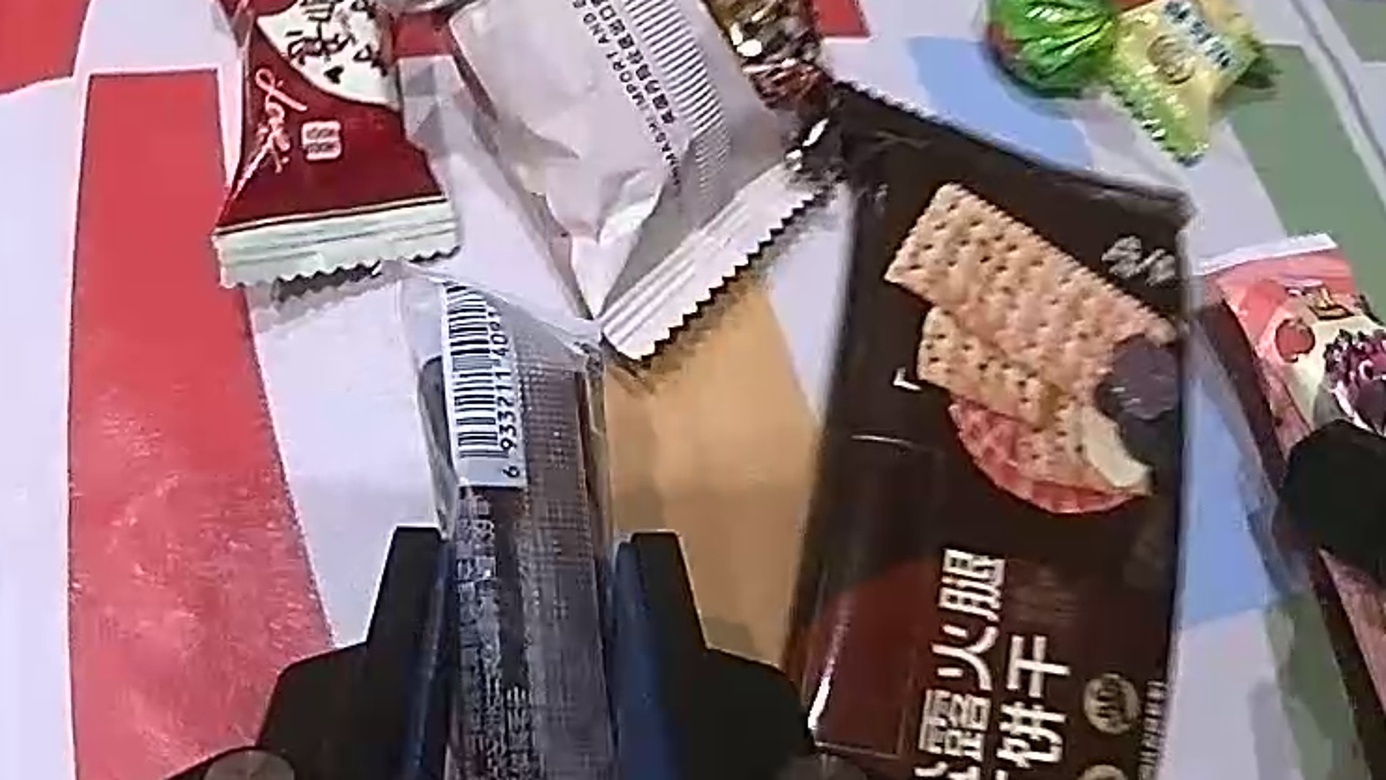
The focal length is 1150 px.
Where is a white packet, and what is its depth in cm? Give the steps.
Position in the image: (623, 113)
Edges: (502, 160), (715, 25)
Size in pixels = √((715 - 502)² + (160 - 25)²) = 252 px
Real size ≈ 3.4 cm
Distance from the camera = focal length × real size / size in pixels = 1150 × 3.4 / 252 = 15.5 cm
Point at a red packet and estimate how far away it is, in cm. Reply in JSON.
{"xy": [333, 180], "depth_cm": 15.1}
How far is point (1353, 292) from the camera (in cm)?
14.7
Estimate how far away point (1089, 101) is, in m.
0.192
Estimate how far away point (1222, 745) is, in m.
0.132
